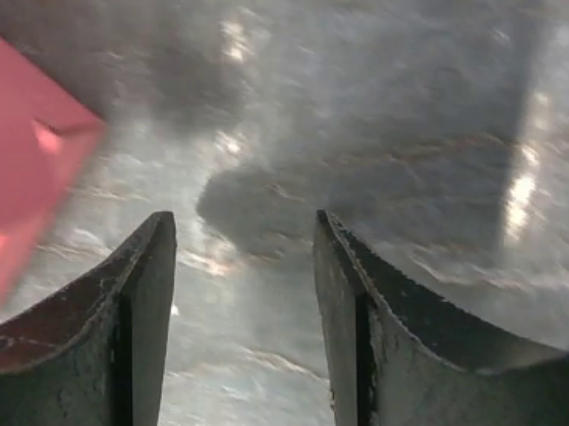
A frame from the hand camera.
<question>Which lies at a shorter distance from the camera: the surface at (285,358) or the surface at (261,5)?</question>
<answer>the surface at (261,5)</answer>
<question>Please give distance of the surface at (437,283) from the surface at (209,80).</question>
<answer>roughly 7.6 cm</answer>
<question>Given the surface at (336,350) and the surface at (437,283), return the one closer to the camera.</question>
<answer>the surface at (336,350)</answer>
<question>Distance of the surface at (521,128) relative to the surface at (261,5)?</question>
<answer>roughly 6.6 cm</answer>
<question>Camera-to-surface at (209,80) range?</question>
<answer>roughly 15.2 cm</answer>
